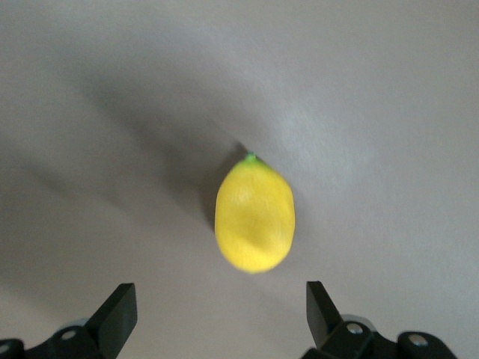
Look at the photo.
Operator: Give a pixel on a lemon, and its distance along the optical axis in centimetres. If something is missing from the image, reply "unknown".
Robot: (255, 221), 20 cm
